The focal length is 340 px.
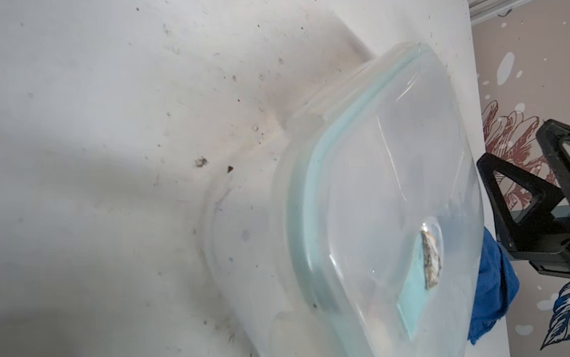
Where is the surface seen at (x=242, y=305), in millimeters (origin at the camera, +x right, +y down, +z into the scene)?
(-18, 52, 151)

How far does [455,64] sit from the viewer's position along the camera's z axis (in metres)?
0.525

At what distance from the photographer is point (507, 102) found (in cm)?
66.1

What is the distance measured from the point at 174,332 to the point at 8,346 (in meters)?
0.048

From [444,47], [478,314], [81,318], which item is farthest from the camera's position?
[444,47]

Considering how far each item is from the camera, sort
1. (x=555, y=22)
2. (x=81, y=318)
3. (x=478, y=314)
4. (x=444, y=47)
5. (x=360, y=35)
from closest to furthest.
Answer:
(x=81, y=318) → (x=360, y=35) → (x=478, y=314) → (x=444, y=47) → (x=555, y=22)

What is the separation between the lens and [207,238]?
0.147 meters

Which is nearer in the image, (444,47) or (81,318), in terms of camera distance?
(81,318)

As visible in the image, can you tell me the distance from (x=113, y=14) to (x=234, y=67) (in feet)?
0.183

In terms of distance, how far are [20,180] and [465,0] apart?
2.513ft

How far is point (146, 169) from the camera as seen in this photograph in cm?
13.4

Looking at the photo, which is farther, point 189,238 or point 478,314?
point 478,314

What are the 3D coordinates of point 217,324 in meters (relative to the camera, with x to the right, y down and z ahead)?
(-0.027, 0.057, 0.144)

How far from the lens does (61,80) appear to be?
118 millimetres

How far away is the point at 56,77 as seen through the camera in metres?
0.118

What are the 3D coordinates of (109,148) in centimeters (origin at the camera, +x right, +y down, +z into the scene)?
(-6.0, -1.0, 12.5)

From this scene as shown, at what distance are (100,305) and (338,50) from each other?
8.40 inches

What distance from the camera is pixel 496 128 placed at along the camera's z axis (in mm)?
668

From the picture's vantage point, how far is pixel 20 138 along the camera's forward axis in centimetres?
10.8

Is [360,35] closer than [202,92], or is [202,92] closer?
[202,92]

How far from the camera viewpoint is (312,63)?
0.227 m

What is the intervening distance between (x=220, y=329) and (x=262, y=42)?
0.138 metres

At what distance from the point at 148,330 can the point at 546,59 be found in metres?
0.794
